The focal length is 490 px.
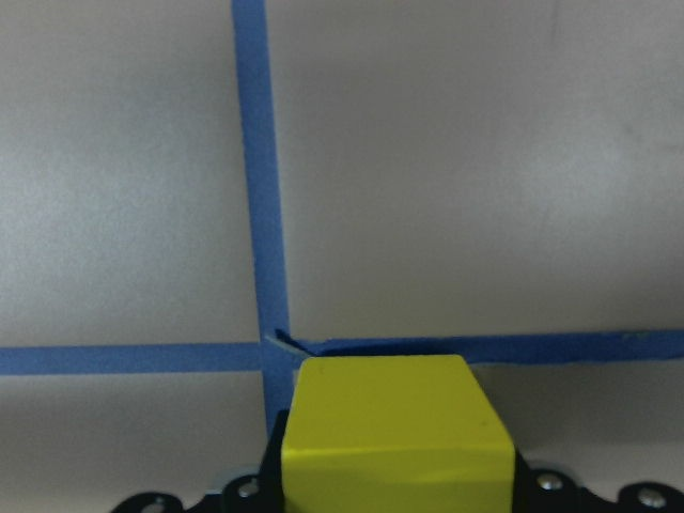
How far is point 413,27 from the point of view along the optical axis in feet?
0.475

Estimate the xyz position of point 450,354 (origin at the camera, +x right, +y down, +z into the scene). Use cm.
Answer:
(3.5, 3.3, 16.5)

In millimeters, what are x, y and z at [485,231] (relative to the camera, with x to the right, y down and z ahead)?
(43, -8, 154)

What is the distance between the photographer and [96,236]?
162 mm

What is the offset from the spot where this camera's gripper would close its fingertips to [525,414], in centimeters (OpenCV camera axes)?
(4.9, -0.4, 0.8)

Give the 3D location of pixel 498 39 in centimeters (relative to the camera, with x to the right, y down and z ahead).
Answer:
(4.4, -6.3, 14.4)

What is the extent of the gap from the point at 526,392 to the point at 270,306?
91 mm

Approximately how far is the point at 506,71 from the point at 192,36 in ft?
0.310

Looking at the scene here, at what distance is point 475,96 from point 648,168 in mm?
57

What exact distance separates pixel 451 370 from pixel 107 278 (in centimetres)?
11.6

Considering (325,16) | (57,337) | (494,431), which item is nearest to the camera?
(494,431)

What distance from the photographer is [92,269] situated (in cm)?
16.4

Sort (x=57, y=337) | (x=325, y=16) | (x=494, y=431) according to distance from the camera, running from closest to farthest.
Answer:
(x=494, y=431) < (x=325, y=16) < (x=57, y=337)

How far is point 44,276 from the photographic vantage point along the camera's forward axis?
16.6cm

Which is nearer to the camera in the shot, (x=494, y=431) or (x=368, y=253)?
(x=494, y=431)

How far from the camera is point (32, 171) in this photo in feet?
0.522

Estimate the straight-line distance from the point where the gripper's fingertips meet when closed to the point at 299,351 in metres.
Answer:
0.039

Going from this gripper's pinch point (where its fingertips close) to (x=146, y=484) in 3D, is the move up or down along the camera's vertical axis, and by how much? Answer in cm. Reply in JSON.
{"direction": "down", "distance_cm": 2.4}

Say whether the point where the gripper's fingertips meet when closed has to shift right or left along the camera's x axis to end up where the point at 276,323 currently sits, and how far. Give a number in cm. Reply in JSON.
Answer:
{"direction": "left", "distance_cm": 3.5}

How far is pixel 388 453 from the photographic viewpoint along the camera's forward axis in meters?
0.112

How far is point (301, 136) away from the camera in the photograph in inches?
5.99

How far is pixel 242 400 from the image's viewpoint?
170 mm

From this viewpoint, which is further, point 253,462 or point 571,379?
point 571,379

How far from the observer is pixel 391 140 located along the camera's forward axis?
15.1 cm

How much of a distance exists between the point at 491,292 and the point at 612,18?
0.286ft

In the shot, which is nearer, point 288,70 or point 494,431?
point 494,431

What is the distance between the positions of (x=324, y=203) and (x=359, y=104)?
0.032m
